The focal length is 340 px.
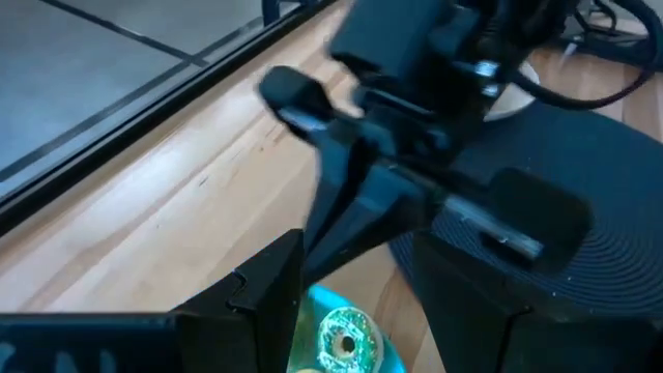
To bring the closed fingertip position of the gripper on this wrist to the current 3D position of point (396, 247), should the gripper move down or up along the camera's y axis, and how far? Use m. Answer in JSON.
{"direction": "down", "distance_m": 0.037}

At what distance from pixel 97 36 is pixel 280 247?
9.907ft

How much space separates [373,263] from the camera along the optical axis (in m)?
0.32

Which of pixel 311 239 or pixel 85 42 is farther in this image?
pixel 85 42

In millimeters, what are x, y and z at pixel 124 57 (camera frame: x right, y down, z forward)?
(-1397, -885, 2219)

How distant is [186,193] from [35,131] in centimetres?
195.2

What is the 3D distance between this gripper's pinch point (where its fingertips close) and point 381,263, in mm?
220

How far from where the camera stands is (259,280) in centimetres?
6.9

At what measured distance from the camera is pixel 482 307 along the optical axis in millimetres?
68

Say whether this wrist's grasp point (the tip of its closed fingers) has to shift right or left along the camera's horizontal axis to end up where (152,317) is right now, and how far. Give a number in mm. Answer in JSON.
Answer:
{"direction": "left", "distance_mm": 29}

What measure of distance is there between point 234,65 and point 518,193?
47.6 cm

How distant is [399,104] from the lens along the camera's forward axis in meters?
0.16

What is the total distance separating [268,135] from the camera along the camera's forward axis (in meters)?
0.43

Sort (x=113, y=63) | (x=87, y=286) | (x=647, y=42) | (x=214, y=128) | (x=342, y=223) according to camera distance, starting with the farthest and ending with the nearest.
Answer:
(x=113, y=63) > (x=647, y=42) > (x=214, y=128) > (x=87, y=286) > (x=342, y=223)

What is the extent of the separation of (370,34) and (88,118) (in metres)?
2.15

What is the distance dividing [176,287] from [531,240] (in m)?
0.28

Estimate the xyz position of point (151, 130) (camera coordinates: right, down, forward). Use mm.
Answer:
(-228, -75, 418)

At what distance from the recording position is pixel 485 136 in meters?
0.45

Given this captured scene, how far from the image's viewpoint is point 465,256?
86 mm

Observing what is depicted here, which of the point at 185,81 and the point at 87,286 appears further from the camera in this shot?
the point at 185,81

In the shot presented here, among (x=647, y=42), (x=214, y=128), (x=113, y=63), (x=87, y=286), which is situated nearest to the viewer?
(x=87, y=286)

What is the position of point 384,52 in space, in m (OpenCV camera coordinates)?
(0.022, -0.060, 0.146)

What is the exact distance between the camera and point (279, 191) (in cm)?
36.9

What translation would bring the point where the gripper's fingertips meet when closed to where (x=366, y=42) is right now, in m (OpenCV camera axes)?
(0.004, -0.085, 0.041)

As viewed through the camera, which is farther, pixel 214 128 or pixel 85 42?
pixel 85 42

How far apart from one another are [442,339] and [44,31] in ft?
10.72

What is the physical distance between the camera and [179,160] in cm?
38.8
